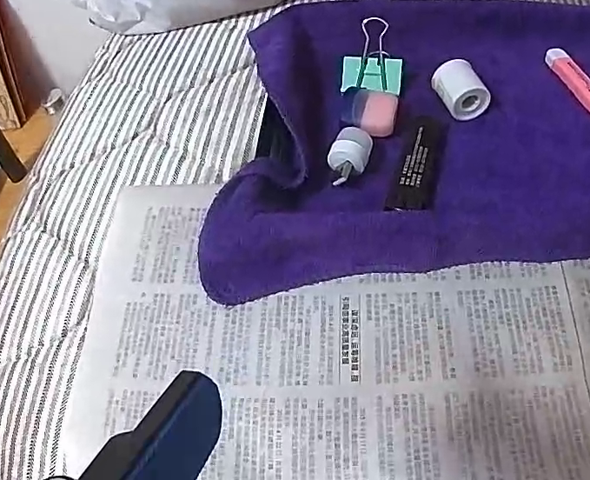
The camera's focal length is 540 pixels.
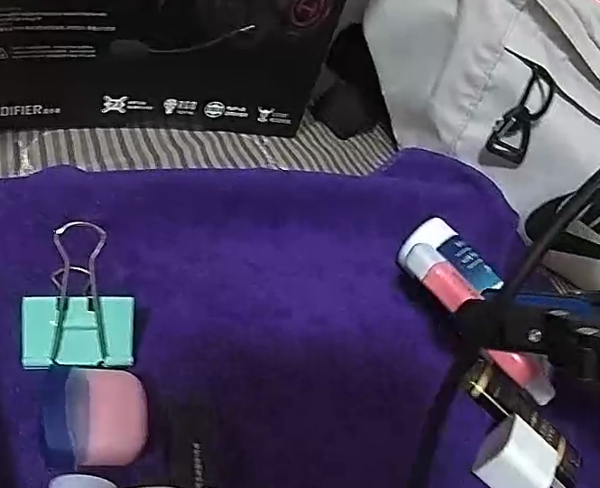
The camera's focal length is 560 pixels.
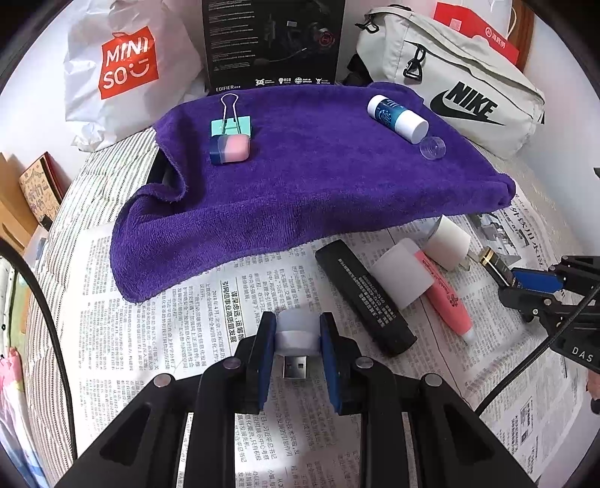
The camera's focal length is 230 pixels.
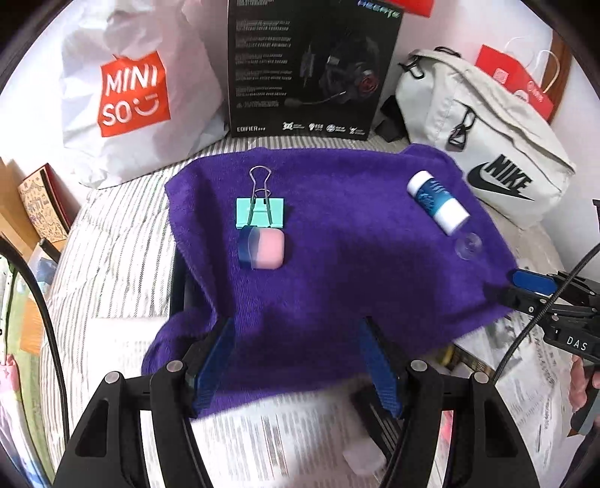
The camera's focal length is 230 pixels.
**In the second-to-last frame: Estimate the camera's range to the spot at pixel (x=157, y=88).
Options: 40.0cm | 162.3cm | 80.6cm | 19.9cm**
19.9cm

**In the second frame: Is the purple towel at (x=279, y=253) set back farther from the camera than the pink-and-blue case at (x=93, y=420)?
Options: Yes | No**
Yes

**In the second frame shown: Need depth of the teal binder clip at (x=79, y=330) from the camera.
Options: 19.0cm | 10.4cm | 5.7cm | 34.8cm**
19.0cm

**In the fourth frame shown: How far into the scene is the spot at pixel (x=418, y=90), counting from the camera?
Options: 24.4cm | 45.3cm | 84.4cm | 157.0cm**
24.4cm

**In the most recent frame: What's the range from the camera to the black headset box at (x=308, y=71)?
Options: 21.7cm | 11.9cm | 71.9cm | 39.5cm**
21.7cm

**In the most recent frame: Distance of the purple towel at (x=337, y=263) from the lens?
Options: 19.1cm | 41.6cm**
19.1cm

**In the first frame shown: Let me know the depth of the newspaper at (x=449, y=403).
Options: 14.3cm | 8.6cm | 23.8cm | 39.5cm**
23.8cm

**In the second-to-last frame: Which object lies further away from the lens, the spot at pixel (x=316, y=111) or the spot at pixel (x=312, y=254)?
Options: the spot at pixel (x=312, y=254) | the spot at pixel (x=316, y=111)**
the spot at pixel (x=316, y=111)

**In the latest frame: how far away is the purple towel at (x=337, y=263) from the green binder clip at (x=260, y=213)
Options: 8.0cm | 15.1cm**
8.0cm

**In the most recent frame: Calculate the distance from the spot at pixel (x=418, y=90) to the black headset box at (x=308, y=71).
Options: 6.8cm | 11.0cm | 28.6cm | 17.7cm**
17.7cm

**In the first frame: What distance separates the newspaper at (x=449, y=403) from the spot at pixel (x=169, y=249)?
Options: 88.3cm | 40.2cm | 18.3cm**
18.3cm

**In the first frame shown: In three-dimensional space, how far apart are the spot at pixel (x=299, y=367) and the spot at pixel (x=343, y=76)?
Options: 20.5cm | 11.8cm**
20.5cm

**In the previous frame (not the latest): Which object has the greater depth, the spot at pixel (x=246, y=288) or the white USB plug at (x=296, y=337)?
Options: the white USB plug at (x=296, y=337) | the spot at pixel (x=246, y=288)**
the spot at pixel (x=246, y=288)

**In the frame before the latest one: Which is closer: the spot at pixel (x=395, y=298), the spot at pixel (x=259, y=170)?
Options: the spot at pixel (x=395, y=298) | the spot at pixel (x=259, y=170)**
the spot at pixel (x=395, y=298)

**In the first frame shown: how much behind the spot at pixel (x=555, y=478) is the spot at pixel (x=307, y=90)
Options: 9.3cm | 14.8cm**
14.8cm

